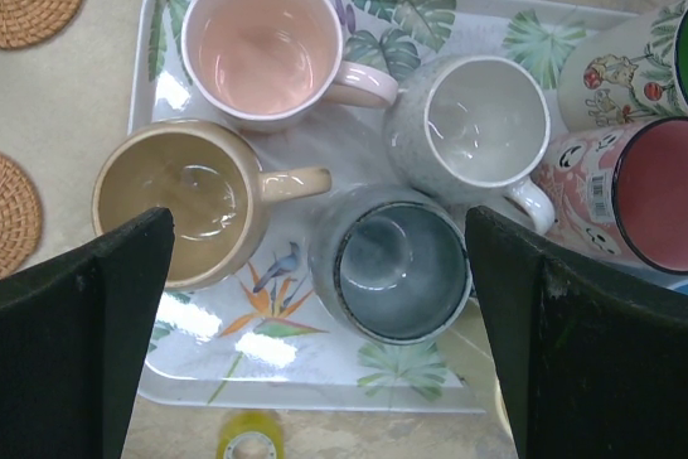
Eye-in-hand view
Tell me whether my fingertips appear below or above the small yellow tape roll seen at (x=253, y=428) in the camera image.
above
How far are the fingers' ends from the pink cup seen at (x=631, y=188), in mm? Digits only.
288
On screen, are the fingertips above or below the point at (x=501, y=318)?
above
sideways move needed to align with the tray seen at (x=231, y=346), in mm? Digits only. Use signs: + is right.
-63
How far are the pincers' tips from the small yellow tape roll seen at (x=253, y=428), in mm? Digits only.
259
